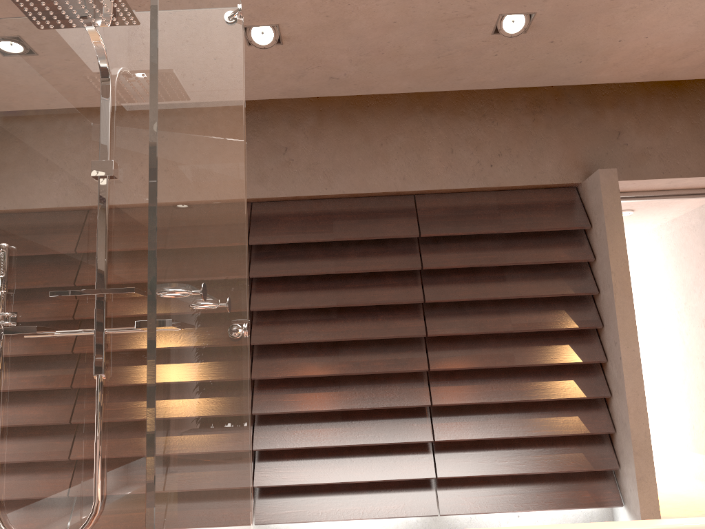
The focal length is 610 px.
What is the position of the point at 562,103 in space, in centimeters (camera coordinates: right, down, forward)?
(127, -97, 370)

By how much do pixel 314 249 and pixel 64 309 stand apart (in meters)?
1.81

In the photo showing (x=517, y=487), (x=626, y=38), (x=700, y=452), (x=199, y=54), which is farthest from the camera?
(x=700, y=452)

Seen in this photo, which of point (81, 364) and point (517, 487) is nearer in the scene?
point (81, 364)

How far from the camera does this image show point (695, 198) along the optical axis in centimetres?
389

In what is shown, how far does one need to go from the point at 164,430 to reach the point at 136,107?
1329mm

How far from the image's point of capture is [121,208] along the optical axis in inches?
76.6

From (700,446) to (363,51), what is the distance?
3.00m

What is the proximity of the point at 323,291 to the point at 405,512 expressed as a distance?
1.27 m

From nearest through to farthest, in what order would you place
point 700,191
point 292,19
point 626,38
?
point 292,19 → point 626,38 → point 700,191

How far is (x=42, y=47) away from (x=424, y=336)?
2.27 metres

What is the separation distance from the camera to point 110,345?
1.87 metres

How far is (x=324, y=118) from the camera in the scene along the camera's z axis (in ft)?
12.1

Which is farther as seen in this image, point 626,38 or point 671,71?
point 671,71

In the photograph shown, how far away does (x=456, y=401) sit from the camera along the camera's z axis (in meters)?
3.33

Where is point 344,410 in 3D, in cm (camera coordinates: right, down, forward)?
(-4, 82, 342)

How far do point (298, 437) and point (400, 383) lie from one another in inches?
24.9

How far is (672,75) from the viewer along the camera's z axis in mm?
3393

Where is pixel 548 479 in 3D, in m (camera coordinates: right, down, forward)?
(1.07, 1.17, 3.33)

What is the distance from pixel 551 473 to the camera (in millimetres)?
3347

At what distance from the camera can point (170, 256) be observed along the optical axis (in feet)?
3.59

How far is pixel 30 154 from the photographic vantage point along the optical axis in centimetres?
198
